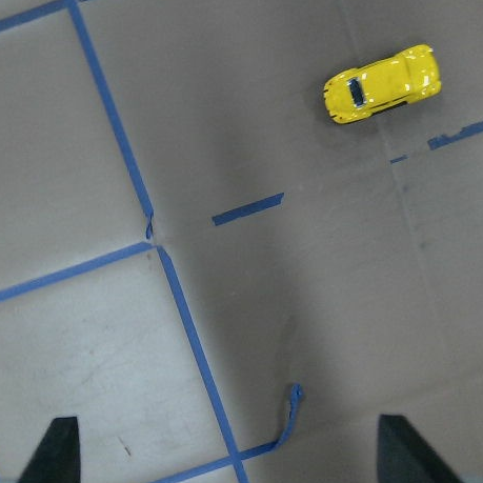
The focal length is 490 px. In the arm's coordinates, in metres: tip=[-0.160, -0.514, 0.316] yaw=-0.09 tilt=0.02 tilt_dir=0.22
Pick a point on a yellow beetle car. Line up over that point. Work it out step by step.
Yellow beetle car: pixel (360, 93)
Spot straight below the gripper: (199, 270)
Offset right in the image ≈ 0.146 m
Offset up in the image ≈ 0.165 m
Image right, in the arm's axes = (cos(yaw), sin(yaw)) = (cos(-0.09), sin(-0.09)) = (0.996, -0.090)
Image up, in the arm's axes = (-sin(yaw), cos(yaw)) = (0.090, 0.996)
Move = offset right × image right + offset up × image up = 0.146 × (0.996, -0.090) + 0.165 × (0.090, 0.996) = (0.160, 0.151) m
Goal = tip + move = (-0.160, -0.514) + (0.160, 0.151) = (0.000, -0.363) m
Distance to move = √(0.160² + 0.151²) = 0.220 m
Lined up before the move (within 0.02 m)? 0.220 ≥ 0.02, so no
